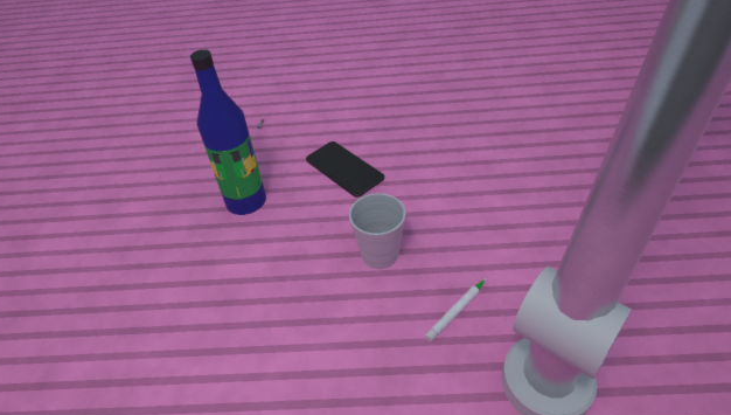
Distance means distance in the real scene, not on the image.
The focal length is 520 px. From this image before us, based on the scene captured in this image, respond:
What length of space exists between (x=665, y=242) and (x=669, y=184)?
0.445 metres

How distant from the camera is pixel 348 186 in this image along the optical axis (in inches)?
37.65

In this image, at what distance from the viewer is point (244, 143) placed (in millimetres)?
840

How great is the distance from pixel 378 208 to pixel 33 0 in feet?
5.141

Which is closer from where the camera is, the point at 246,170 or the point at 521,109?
the point at 246,170

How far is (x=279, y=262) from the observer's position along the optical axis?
855 millimetres

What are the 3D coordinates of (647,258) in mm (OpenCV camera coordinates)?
(429, 78, 818)

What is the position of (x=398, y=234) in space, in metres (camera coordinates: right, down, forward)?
(0.048, 0.039, 0.780)

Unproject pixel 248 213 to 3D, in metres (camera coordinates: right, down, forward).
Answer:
(-0.212, 0.010, 0.933)

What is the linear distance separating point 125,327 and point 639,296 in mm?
759

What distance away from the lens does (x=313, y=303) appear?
797mm

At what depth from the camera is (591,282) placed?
20.23 inches

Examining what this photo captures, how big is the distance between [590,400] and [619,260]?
0.235 meters

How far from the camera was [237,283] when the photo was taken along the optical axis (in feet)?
2.724

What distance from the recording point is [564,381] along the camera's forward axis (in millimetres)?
614

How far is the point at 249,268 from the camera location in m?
0.850

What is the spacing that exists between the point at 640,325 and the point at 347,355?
407mm

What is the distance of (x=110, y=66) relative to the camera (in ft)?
4.386

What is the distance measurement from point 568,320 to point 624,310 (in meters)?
0.057
